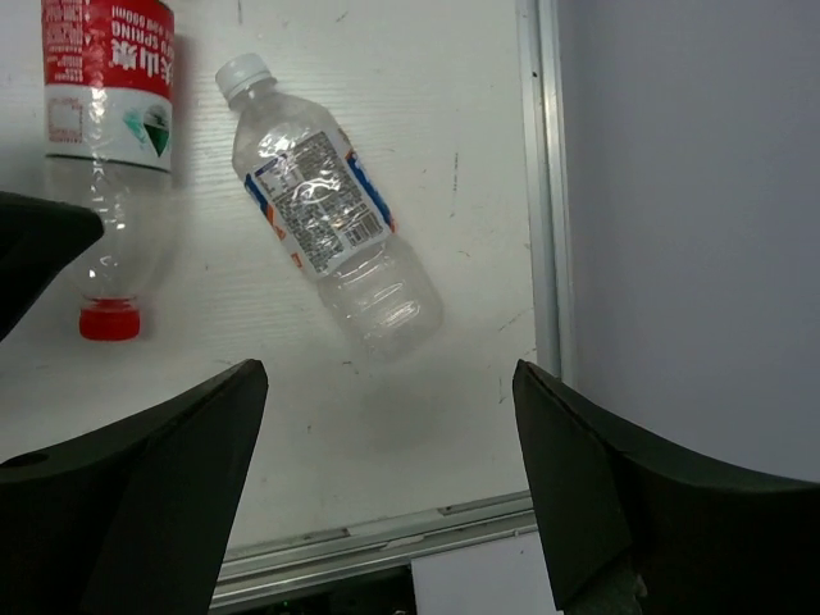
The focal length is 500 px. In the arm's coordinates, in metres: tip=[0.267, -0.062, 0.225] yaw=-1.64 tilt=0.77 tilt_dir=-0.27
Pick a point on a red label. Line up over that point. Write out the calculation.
Red label: pixel (100, 44)
Where the gripper would land: (351, 308)
Gap right in the image ≈ -0.126 m
Gap up in the image ≈ 0.139 m
Image right, in the arm's axes = (cos(yaw), sin(yaw)) = (cos(-1.64), sin(-1.64)) = (-0.069, -0.998)
Image up, in the arm's axes = (-sin(yaw), cos(yaw)) = (0.998, -0.069)
Move = gap right · image right + gap up · image up = -0.126 · (-0.069, -0.998) + 0.139 · (0.998, -0.069) = (0.147, 0.116) m
New position = tip + move = (0.267, -0.062) + (0.147, 0.116) = (0.414, 0.054) m
Length of the move = √(0.147² + 0.116²) = 0.187 m
Lined up to begin with (within 0.02 m)? 0.187 ≥ 0.02, so no
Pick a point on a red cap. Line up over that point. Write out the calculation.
Red cap: pixel (112, 319)
Where the gripper would land: (351, 308)
Gap right in the image ≈ -0.139 m
Gap up in the image ≈ -0.006 m
Image right, in the arm's axes = (cos(yaw), sin(yaw)) = (cos(-1.64), sin(-1.64)) = (-0.069, -0.998)
Image up, in the arm's axes = (-sin(yaw), cos(yaw)) = (0.998, -0.069)
Move = gap right · image right + gap up · image up = -0.139 · (-0.069, -0.998) + (-0.006) · (0.998, -0.069) = (0.004, 0.139) m
New position = tip + move = (0.267, -0.062) + (0.004, 0.139) = (0.271, 0.077) m
Length of the move = √(0.004² + 0.139²) = 0.139 m
Lined up to begin with (within 0.02 m)? 0.139 ≥ 0.02, so no
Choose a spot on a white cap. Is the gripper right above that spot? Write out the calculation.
White cap: pixel (246, 69)
Where the gripper would land: (351, 308)
Gap right in the image ≈ -0.056 m
Gap up in the image ≈ 0.135 m
Image right, in the arm's axes = (cos(yaw), sin(yaw)) = (cos(-1.64), sin(-1.64)) = (-0.069, -0.998)
Image up, in the arm's axes = (-sin(yaw), cos(yaw)) = (0.998, -0.069)
Move = gap right · image right + gap up · image up = -0.056 · (-0.069, -0.998) + 0.135 · (0.998, -0.069) = (0.139, 0.047) m
New position = tip + move = (0.267, -0.062) + (0.139, 0.047) = (0.406, -0.015) m
Length of the move = √(0.139² + 0.047²) = 0.147 m
Lined up (within 0.02 m)? 0.147 ≥ 0.02, so no
